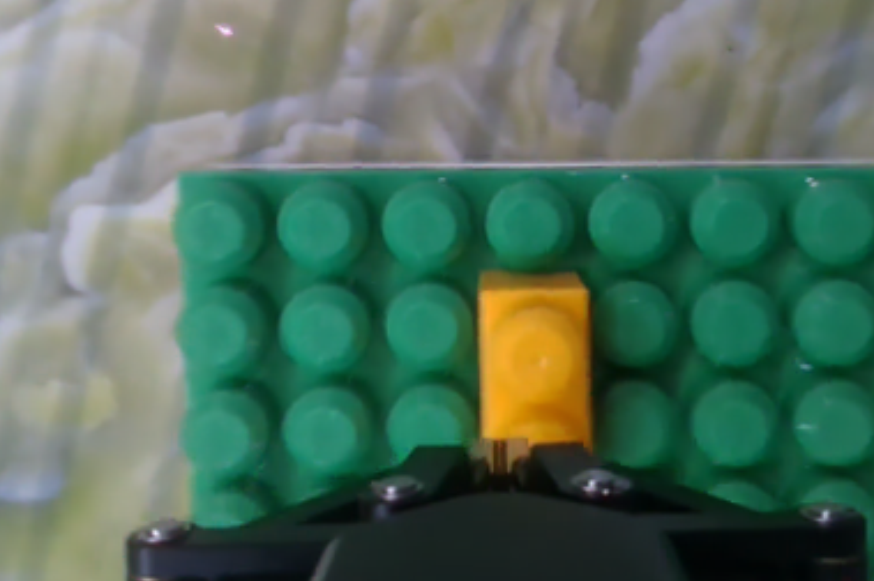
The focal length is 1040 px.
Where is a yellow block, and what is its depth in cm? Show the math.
Position in the image: (533, 305)
Endpoints: (480, 360), (589, 360)
Size in the image = 589 - 480 = 109 px
Actual size ~ 3.1 cm
Distance = focal length * actual size / size in the image = 1040 * 3.1 / 109 = 29.6 cm
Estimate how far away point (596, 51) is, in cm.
37.8
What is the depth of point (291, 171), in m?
0.335
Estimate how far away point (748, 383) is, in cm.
32.8
